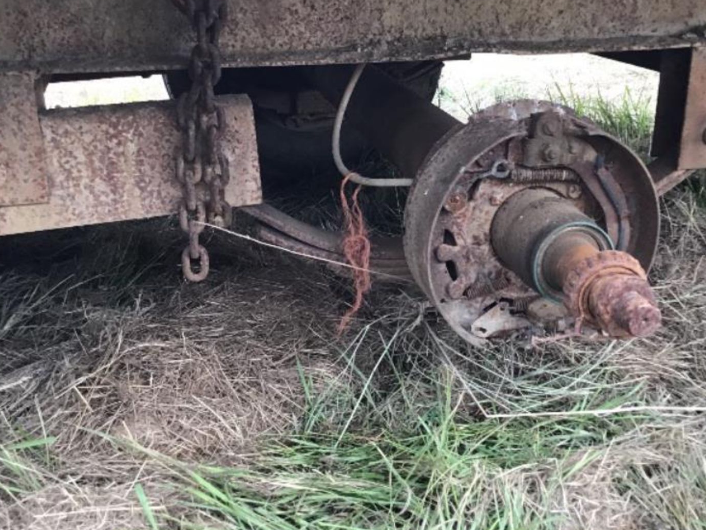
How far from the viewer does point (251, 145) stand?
1.88 metres

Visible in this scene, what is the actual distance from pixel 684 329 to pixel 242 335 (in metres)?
1.27

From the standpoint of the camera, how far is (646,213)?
199cm

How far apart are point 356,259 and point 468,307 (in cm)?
33

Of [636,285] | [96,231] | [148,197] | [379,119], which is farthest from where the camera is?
[96,231]

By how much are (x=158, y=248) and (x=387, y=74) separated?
957 millimetres

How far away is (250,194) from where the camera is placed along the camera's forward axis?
1.92 metres

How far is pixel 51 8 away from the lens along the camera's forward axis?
1.68 m

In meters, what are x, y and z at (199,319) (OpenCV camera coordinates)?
(-0.43, 0.15, 2.38)

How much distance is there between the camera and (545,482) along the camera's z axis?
181 centimetres

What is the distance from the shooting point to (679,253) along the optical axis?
2.80 metres

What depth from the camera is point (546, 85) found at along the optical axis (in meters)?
4.75

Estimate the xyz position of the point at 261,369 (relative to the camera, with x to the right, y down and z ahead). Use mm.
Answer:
(-238, 271, 2205)

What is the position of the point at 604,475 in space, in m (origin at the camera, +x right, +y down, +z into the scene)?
(0.55, 0.46, 1.82)

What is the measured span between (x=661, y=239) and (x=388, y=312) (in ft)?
3.50

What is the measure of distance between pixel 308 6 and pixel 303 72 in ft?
3.73

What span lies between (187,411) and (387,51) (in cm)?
97

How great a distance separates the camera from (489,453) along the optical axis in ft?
6.33

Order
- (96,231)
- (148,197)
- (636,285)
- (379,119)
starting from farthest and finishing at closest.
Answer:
1. (96,231)
2. (379,119)
3. (148,197)
4. (636,285)

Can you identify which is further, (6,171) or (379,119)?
(379,119)

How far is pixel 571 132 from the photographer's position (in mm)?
1875

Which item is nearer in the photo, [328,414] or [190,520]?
[190,520]

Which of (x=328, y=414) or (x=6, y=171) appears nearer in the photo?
(x=6, y=171)
